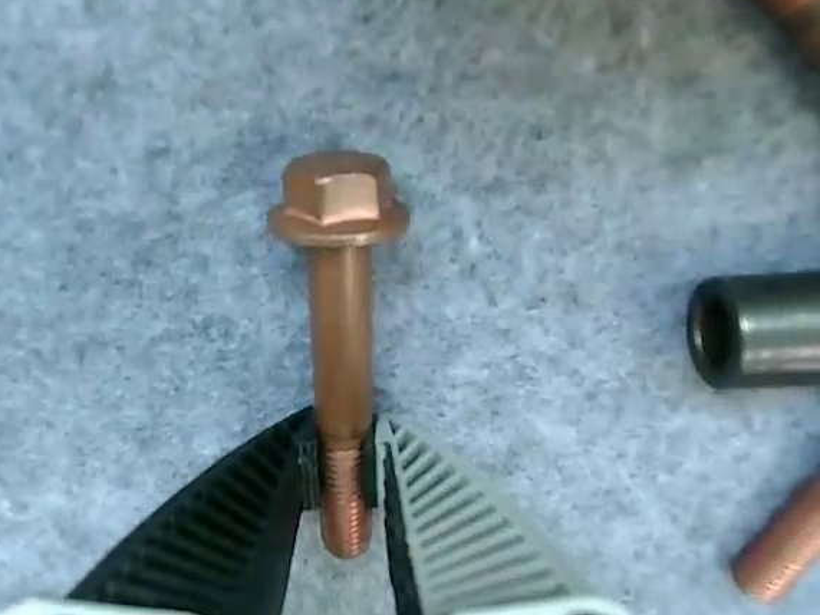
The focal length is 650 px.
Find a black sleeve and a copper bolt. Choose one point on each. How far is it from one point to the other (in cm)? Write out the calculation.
Black sleeve: at (763, 331), depth: about 9.3 cm
Copper bolt: at (339, 292), depth: about 9.2 cm
Difference in the image plane: about 6.0 cm
Depth difference = 9.3 - 9.2 = 0.1 cm
Distance = sqrt(difference in the image plane^2 + depth difference^2) = sqrt(6.0^2 + 0.1^2) = 6.0 cm
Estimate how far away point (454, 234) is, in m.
0.10
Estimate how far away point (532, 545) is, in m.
0.09
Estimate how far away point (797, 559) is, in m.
0.12
